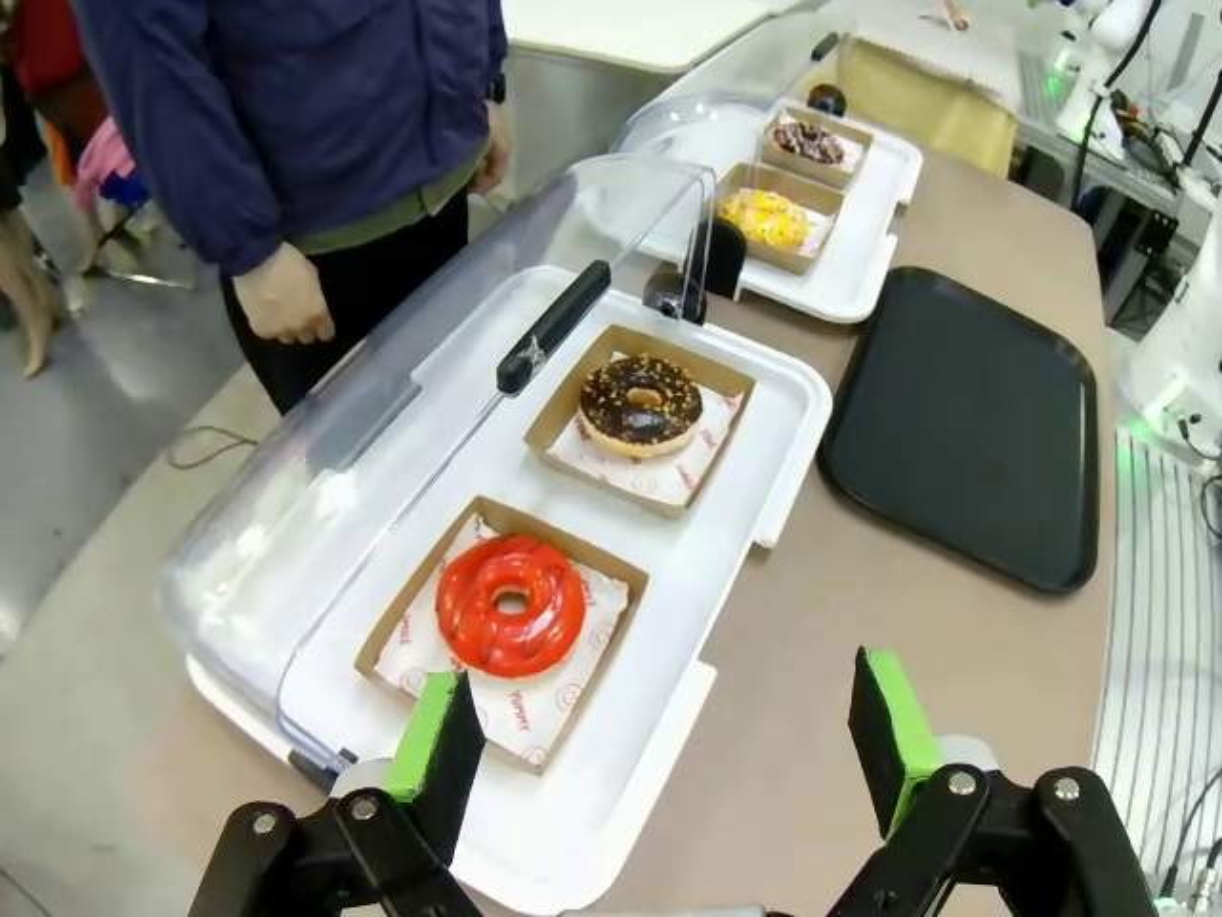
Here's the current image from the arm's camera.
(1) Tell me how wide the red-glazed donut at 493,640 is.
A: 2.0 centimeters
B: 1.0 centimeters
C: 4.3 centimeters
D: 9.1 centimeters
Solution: D: 9.1 centimeters
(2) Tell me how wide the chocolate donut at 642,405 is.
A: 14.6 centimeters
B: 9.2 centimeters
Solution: B: 9.2 centimeters
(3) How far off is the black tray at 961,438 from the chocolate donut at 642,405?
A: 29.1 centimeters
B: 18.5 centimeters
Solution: A: 29.1 centimeters
